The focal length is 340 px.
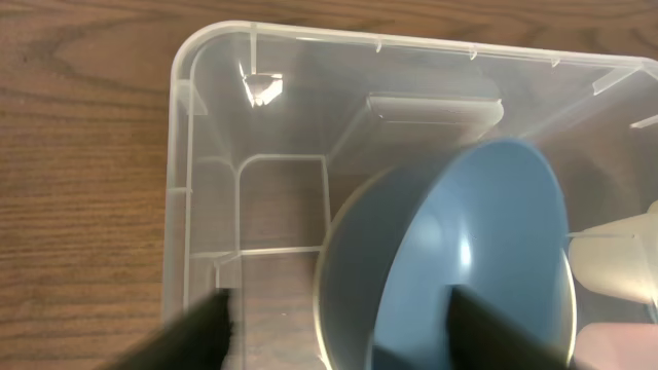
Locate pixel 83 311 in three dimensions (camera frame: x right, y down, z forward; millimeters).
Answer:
(-161, 82, 215)

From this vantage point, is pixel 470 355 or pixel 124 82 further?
pixel 124 82

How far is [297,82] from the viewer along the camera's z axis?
0.168 meters

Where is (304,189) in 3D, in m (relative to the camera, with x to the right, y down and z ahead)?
(-0.021, 0.003, 0.263)

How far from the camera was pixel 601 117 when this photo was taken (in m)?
0.223

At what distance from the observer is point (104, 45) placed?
0.260m

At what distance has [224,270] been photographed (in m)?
0.237

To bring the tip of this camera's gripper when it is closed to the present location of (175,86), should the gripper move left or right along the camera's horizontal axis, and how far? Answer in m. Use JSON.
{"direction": "left", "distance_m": 0.059}

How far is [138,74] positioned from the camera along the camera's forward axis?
0.261 metres

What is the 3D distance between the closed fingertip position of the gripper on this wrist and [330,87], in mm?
115

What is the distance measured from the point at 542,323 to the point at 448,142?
13.0 centimetres

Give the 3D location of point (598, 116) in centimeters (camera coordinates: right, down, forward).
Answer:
(18.1, -4.7, 22.4)

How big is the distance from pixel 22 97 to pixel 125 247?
0.134m

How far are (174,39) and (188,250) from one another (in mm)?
229

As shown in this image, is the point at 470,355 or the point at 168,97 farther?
the point at 168,97

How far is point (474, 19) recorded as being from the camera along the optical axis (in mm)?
363

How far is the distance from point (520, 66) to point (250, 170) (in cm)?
18.9

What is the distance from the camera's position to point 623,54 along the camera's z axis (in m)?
0.401

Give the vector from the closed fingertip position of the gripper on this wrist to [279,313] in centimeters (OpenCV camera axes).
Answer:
(-3.7, 5.9, 14.5)

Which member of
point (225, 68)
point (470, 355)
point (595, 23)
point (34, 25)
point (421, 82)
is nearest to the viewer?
point (470, 355)

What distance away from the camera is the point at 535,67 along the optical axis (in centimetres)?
17.6

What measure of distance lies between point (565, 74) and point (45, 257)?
1.117 feet

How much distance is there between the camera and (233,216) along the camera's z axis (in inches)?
9.72

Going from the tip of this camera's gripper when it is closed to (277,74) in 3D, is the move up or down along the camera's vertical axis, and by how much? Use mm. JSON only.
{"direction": "up", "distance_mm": 87}

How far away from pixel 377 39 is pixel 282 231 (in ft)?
0.506

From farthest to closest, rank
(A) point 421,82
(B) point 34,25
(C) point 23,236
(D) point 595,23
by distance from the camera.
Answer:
(D) point 595,23 > (B) point 34,25 > (C) point 23,236 > (A) point 421,82
